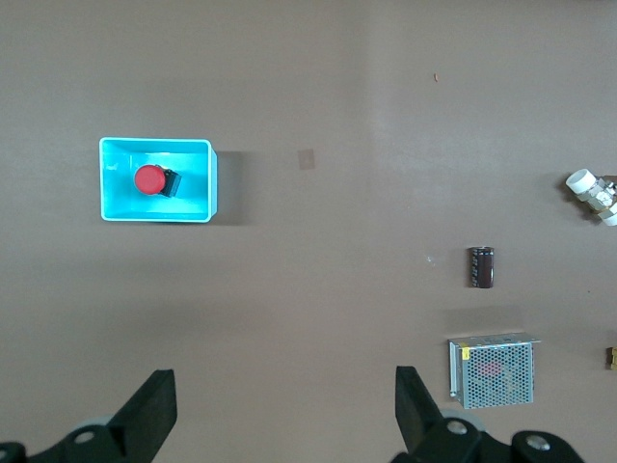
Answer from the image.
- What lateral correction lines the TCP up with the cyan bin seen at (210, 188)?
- Left by 12.4 cm.
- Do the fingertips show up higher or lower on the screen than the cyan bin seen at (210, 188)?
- Lower.
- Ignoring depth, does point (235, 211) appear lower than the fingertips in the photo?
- No.
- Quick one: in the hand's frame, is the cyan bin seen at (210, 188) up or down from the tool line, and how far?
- Up by 9.5 cm.
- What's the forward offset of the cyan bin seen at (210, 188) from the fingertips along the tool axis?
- 34.0 cm.
